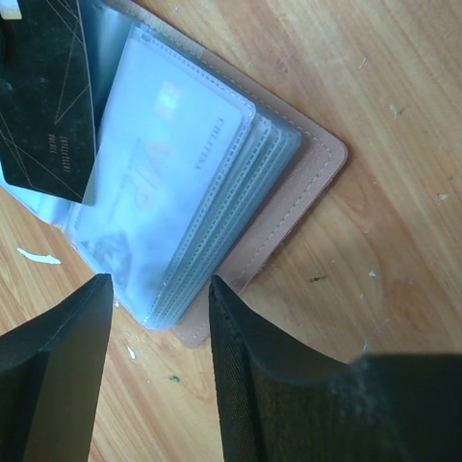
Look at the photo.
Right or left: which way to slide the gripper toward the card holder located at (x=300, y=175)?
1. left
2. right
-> 2.
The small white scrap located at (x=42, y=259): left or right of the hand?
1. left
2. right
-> 1.
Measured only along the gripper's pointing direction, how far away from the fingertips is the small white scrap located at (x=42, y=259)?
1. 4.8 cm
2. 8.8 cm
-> 1.
